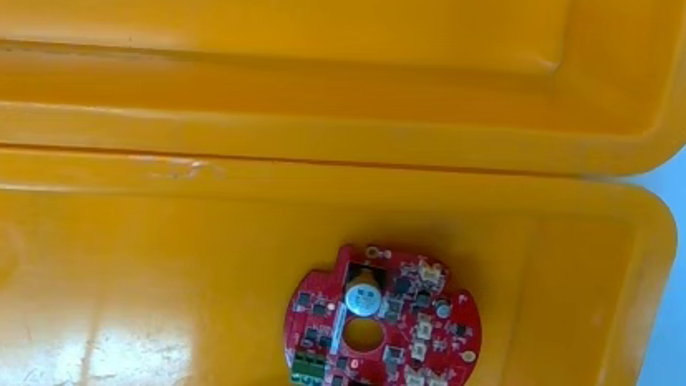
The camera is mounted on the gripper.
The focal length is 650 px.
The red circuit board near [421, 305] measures 9.0 centimeters across.
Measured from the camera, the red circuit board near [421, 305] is 29.3 centimeters away.
